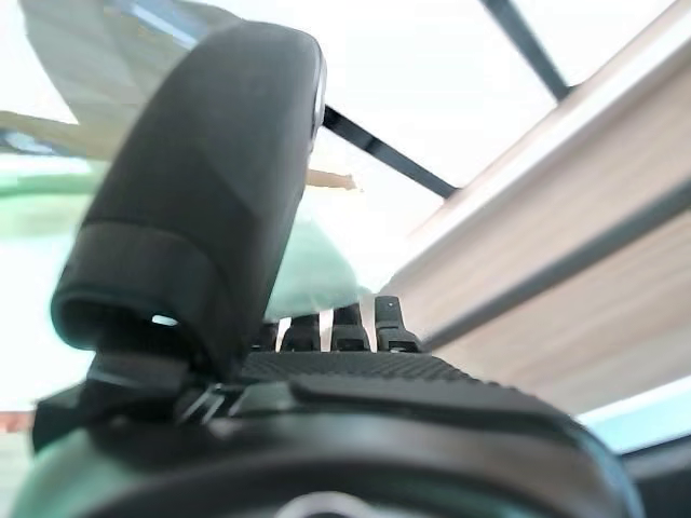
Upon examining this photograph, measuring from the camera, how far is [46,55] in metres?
0.110

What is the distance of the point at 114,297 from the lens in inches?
1.84

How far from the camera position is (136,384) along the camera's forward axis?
4.8cm

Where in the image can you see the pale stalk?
[313, 286]

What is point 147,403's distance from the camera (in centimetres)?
4.8

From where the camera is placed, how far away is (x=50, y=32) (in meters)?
0.107

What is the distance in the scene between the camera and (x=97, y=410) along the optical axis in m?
0.047

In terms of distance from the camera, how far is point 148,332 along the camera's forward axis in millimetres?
52
